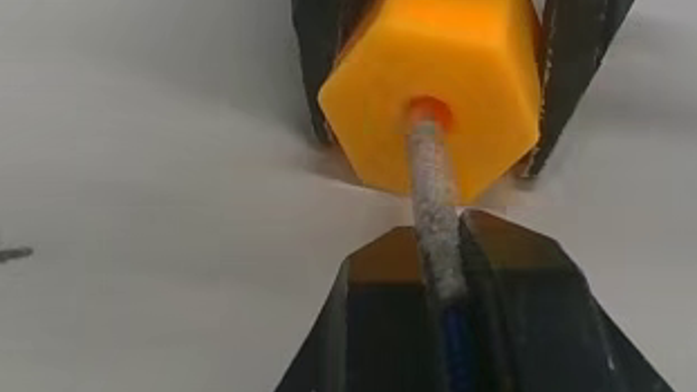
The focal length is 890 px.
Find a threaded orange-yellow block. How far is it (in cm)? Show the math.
Location: (444, 34)
Edge pixels: (342, 54), (538, 87)
Span in pixels = √((538 - 342)² + (87 - 54)²) = 199 px
Real span ≈ 2.8 cm
Depth = focal length · real span / span in pixels = 890 · 2.8 / 199 = 12.5 cm
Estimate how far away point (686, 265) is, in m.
0.130
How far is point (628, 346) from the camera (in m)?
0.071
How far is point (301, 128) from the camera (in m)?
0.145
